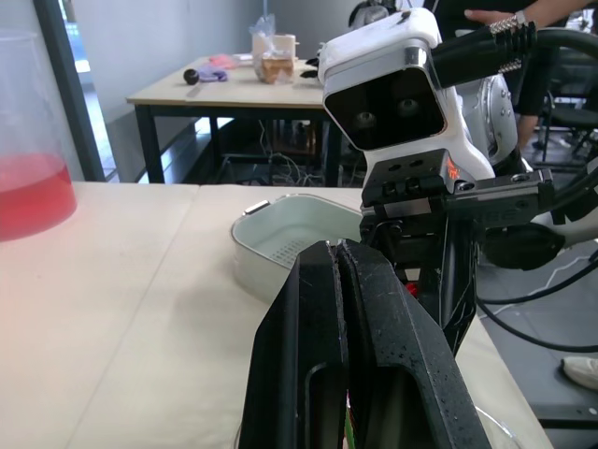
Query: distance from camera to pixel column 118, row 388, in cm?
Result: Approximately 32.9 cm.
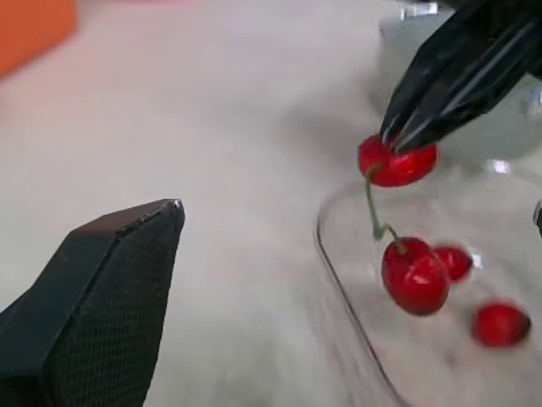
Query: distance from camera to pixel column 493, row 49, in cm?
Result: Approximately 17.8 cm.
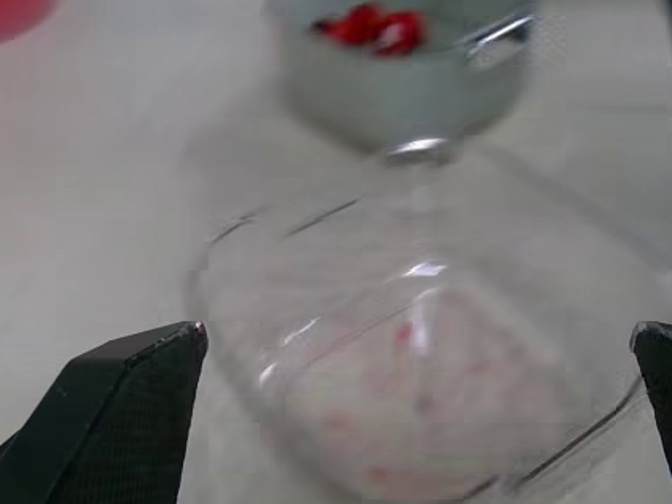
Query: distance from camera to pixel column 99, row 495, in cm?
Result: Approximately 6.4 cm.
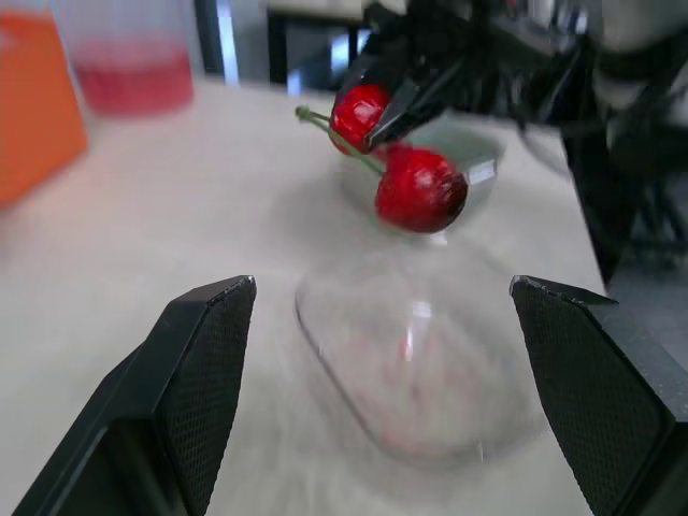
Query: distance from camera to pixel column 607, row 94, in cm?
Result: Approximately 31.8 cm.
